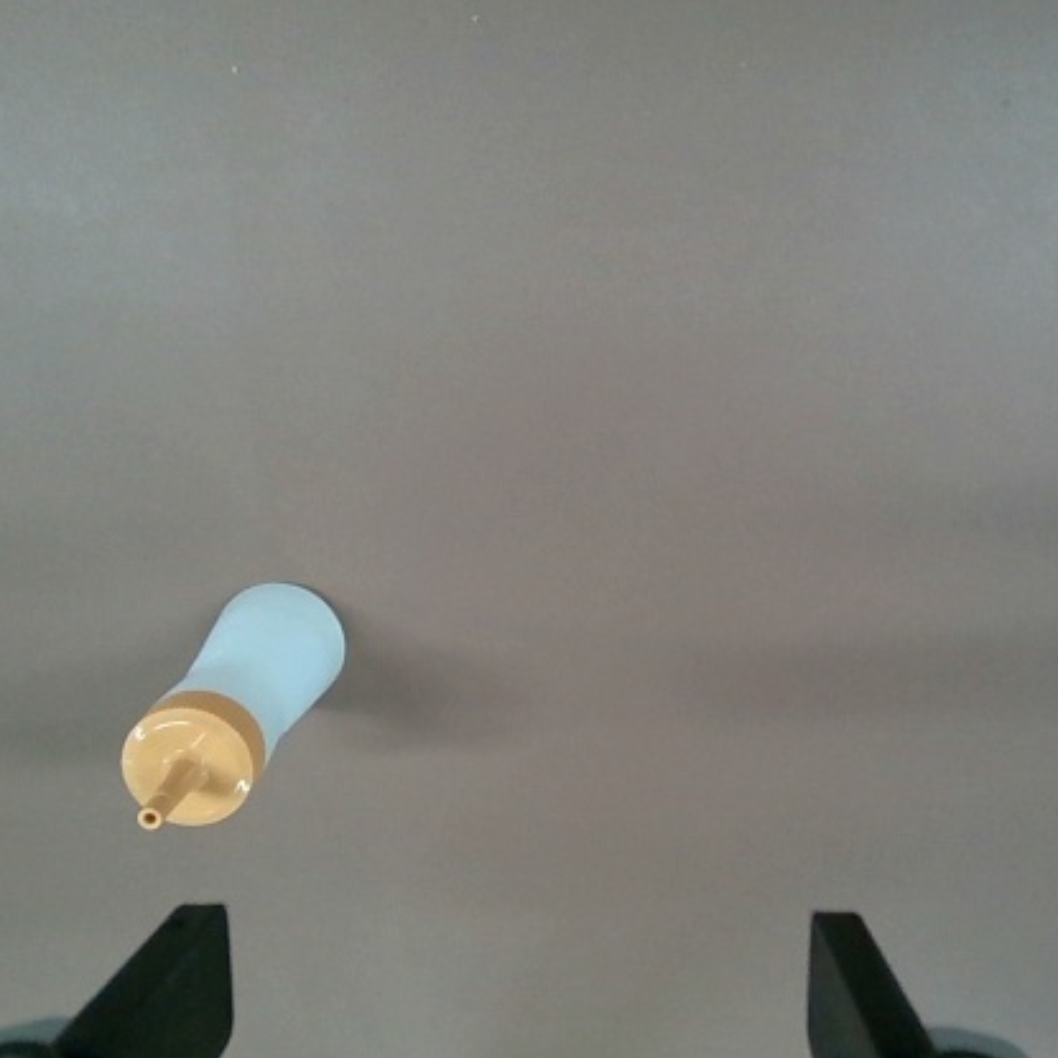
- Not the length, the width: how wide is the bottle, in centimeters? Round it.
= 5
